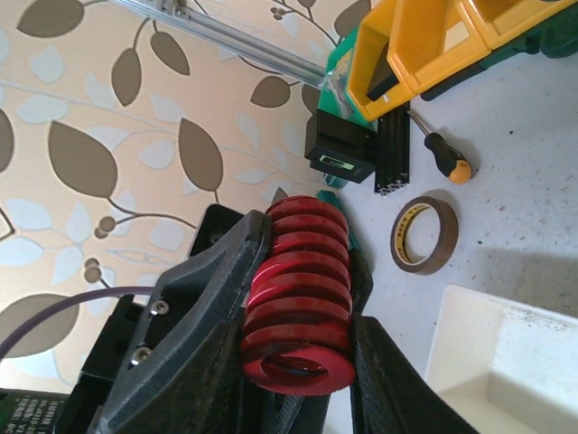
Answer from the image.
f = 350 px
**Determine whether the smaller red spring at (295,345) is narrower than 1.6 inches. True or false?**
true

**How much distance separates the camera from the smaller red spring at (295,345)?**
roughly 3.2 inches

